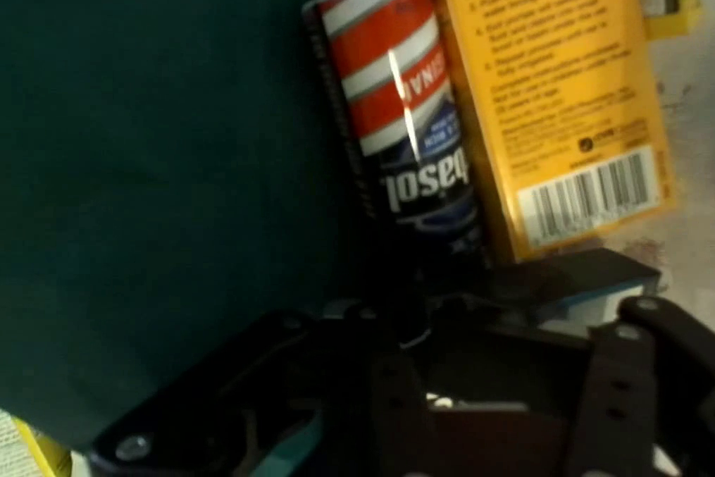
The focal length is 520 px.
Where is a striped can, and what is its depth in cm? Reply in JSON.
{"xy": [372, 20], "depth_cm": 12.8}
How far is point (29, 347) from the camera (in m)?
0.12
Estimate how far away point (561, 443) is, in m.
0.07
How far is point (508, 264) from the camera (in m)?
0.15
